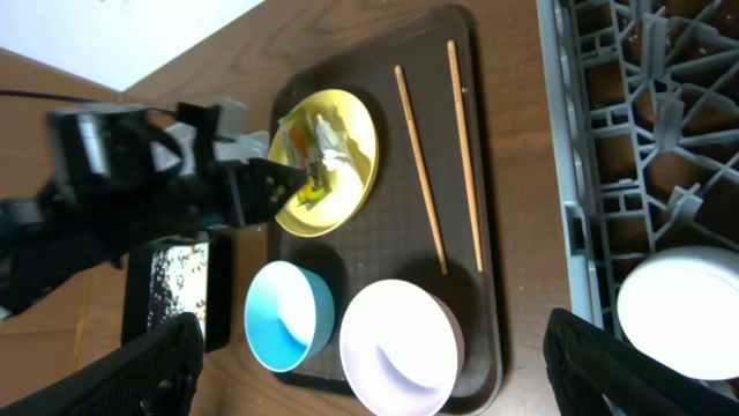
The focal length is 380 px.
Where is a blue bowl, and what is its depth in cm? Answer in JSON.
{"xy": [289, 311], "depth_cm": 47.0}
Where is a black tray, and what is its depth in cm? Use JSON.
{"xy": [378, 249], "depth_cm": 40.8}
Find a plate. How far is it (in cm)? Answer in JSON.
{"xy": [331, 103], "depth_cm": 47.0}
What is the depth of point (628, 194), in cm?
26.9
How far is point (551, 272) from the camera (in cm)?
30.5
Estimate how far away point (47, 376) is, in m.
0.84
